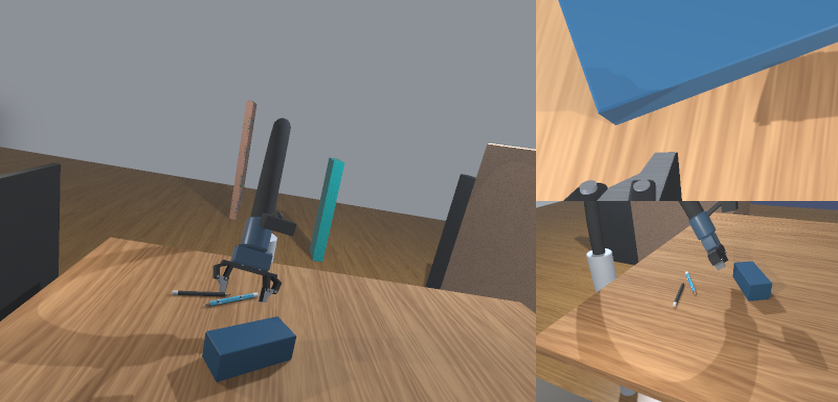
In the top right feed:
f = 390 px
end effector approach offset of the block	5 cm
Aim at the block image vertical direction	up
